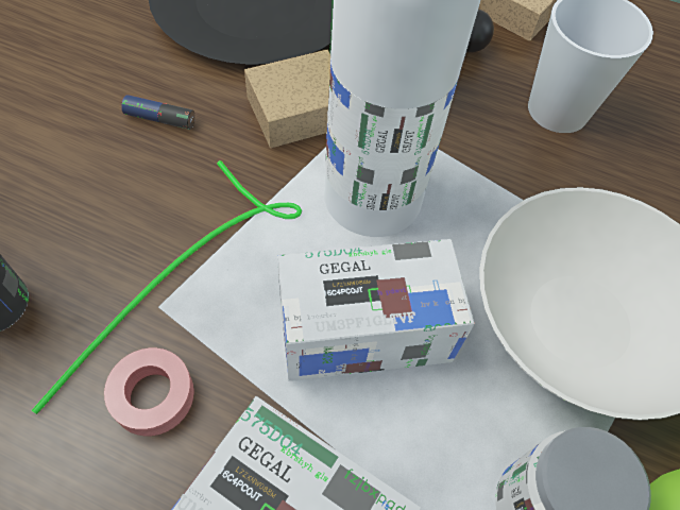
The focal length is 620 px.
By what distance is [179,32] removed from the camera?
0.629 meters

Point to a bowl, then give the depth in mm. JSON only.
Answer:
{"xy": [589, 299], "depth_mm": 507}

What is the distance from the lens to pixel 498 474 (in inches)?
17.16

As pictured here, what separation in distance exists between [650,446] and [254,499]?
0.287 meters

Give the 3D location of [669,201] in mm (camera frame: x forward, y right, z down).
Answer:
(568, 303, -49)

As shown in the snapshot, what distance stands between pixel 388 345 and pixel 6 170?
0.375m

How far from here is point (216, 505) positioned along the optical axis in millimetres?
404

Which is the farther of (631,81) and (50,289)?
(631,81)

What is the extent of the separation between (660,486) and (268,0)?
22.92 inches

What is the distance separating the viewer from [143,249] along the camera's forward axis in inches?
20.21

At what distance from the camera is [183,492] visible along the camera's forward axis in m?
0.419

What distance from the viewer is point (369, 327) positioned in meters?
0.408

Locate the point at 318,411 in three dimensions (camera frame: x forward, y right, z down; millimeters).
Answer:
(452, -16, 114)

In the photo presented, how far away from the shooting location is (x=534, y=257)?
0.514 metres

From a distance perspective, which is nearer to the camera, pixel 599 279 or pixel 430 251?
pixel 430 251

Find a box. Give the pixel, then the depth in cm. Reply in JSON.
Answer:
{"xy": [290, 97], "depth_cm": 55.9}

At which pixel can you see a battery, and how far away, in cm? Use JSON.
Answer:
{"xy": [158, 112], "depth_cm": 56.9}

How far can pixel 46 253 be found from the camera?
507 mm

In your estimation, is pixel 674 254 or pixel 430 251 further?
pixel 674 254

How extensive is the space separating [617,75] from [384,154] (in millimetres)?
243
